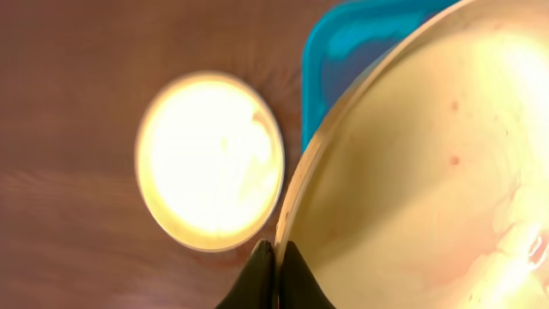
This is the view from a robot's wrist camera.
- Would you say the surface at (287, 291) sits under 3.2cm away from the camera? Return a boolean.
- False
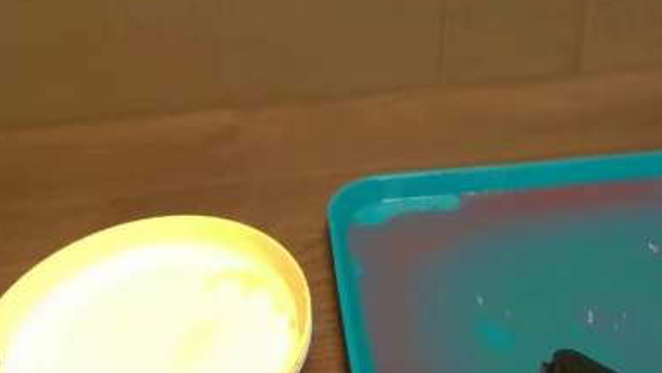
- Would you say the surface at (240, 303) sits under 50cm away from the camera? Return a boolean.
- True
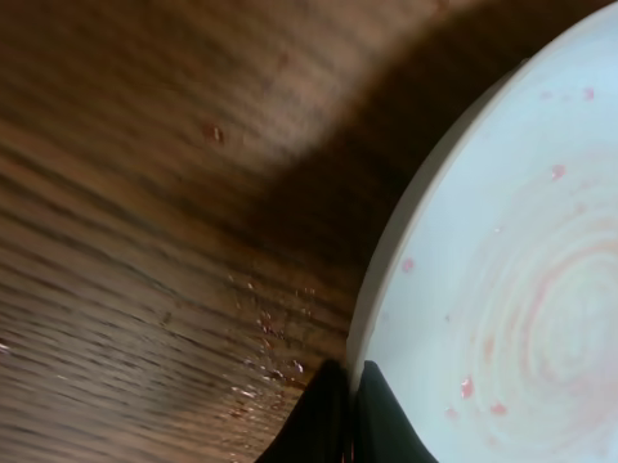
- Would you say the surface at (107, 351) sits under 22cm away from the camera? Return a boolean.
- True
